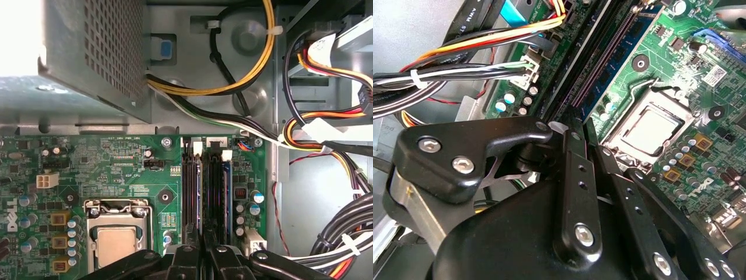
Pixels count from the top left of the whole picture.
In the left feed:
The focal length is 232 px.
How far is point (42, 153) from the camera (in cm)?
17.5
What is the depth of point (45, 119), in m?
0.143
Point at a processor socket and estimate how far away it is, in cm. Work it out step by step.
Location: (116, 233)
Opposite edges: (87, 236), (153, 232)
Size in pixels = sqrt((153 - 87)^2 + (236 - 232)^2) = 66 px
Physical size: about 5.0 cm
Distance from the camera = focal length * physical size / size in pixels = 232 * 5.0 / 66 = 17.6 cm
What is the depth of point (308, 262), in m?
0.138
